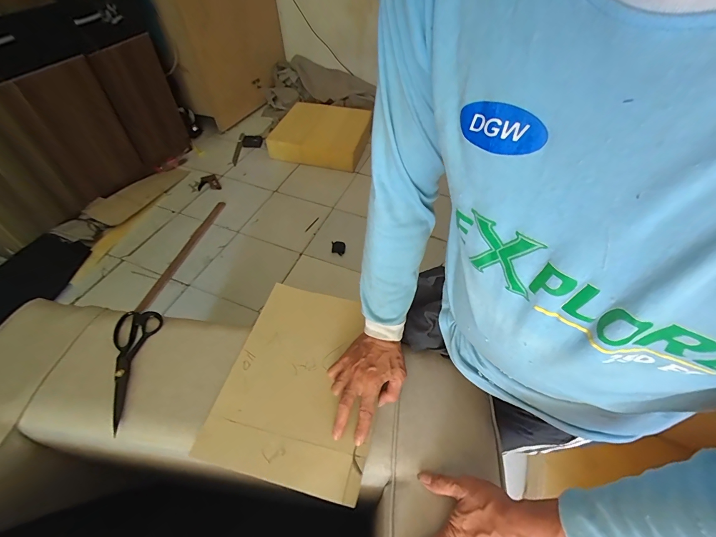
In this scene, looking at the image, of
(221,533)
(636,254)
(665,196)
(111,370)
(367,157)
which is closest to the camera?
(665,196)

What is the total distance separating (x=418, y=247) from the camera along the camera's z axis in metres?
0.464

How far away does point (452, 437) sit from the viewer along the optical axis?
0.510 meters

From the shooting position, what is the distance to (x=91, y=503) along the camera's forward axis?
657 mm

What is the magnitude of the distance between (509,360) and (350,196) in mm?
1731

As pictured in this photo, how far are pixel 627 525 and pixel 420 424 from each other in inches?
10.83

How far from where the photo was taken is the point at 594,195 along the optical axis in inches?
7.20

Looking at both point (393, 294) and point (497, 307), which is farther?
point (393, 294)

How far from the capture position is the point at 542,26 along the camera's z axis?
167 mm

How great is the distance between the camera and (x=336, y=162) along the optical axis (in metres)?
2.132

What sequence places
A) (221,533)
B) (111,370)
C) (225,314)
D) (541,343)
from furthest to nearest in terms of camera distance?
(225,314), (221,533), (111,370), (541,343)

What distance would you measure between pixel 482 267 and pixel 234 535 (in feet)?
2.384

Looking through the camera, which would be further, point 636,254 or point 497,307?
point 497,307

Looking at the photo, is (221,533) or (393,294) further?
(221,533)

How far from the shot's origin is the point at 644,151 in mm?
154

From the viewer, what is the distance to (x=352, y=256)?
5.452 ft

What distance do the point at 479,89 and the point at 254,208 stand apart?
1.764m

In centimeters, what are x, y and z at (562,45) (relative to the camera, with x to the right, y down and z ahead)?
(10.2, -11.1, 16.3)

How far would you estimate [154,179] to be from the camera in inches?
73.93

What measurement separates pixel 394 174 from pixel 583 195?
216 millimetres

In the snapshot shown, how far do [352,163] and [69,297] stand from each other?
165.7cm

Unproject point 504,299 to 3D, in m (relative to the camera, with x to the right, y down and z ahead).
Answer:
(0.127, 0.027, 0.285)

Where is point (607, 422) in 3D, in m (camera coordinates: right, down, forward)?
(0.304, 0.187, 0.398)
